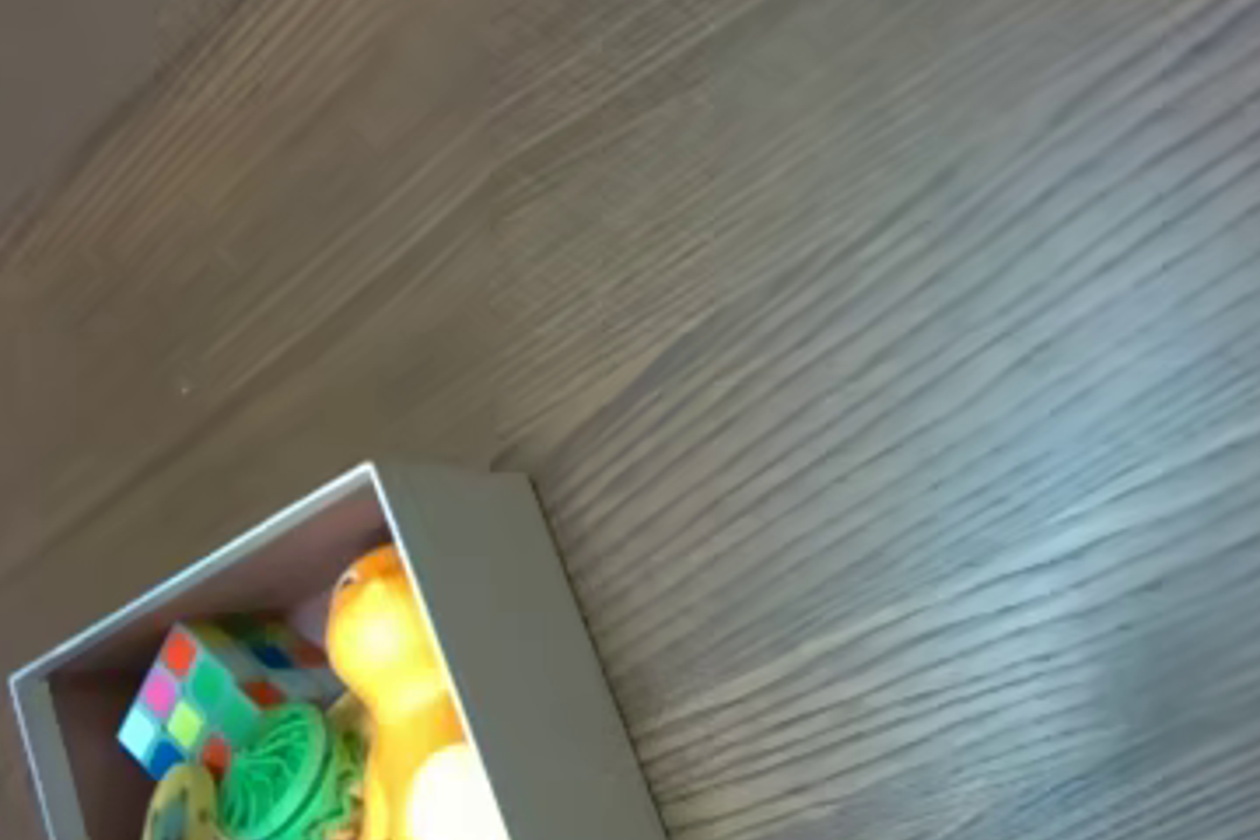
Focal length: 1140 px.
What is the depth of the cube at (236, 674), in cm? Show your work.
True size ≈ 7.8 cm
Edges: (123, 747), (299, 634)
Size in the image = sqrt((299 - 123)^2 + (747 - 634)^2) = 209 px
Distance from the camera = focal length * true size / size in the image = 1140 * 7.8 / 209 = 42.5 cm
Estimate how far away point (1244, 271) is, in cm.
34.1
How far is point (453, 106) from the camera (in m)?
0.464
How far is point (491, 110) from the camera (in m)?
0.456
